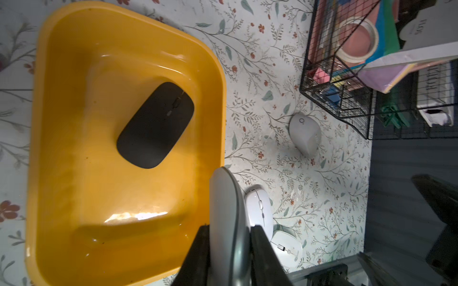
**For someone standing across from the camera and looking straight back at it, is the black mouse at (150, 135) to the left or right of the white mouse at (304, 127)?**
right

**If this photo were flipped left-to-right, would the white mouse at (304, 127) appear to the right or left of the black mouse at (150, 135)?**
left

